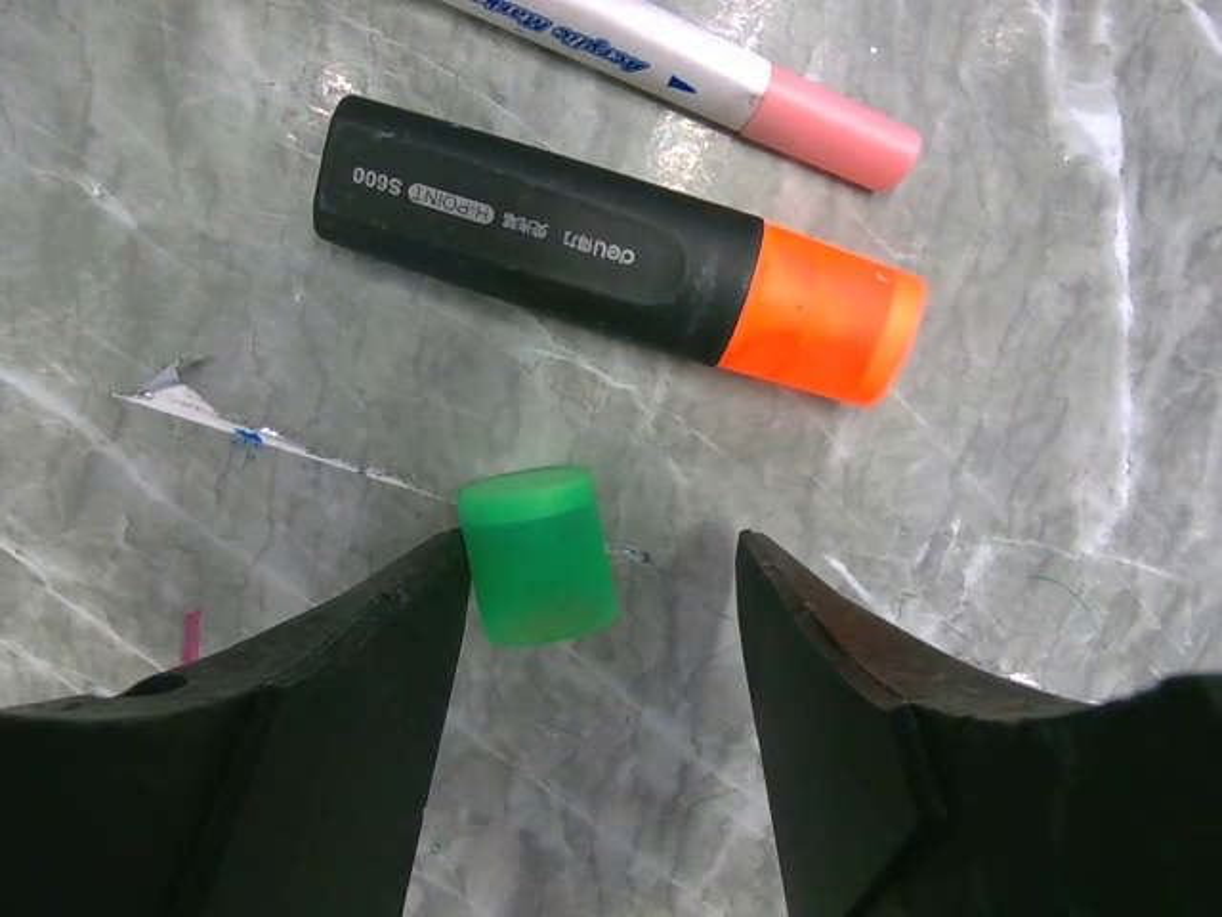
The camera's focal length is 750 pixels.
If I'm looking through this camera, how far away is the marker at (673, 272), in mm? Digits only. 127
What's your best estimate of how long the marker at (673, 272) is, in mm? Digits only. 105
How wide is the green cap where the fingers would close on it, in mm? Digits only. 25
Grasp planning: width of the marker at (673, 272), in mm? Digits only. 25
